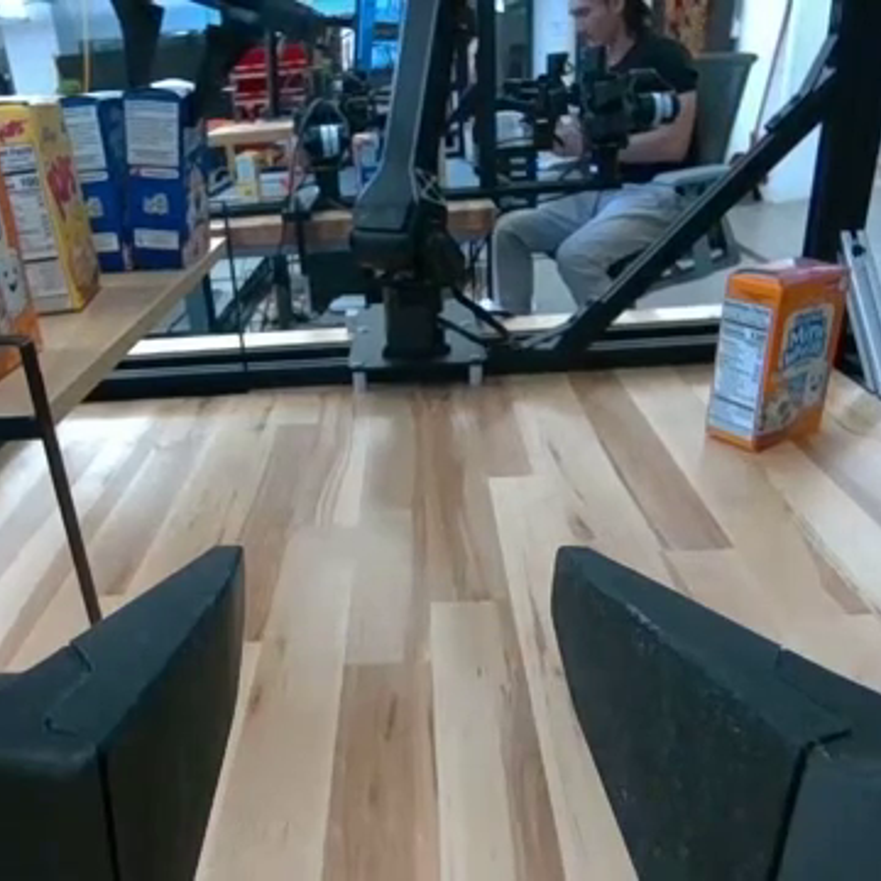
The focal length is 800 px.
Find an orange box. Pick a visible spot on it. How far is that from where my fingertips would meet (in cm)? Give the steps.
Where the fingertips would meet: pixel (412, 586), depth: about 11.0 cm
Orange box: pixel (776, 353), depth: about 52.7 cm
Forward = object depth - fingertip depth = 52.7 - 11.0 = 41.7 cm
Right of the fingertips: about 28.3 cm
Down from the fingertips: about -8.2 cm
Straight-line distance = sqrt(forward^2 + right^2 + down^2) = sqrt(41.7^2 + 28.3^2 + (-8.2)^2) = 51.1 cm
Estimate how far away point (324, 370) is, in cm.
76.3
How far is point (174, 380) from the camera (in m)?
0.772
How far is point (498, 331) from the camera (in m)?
0.763
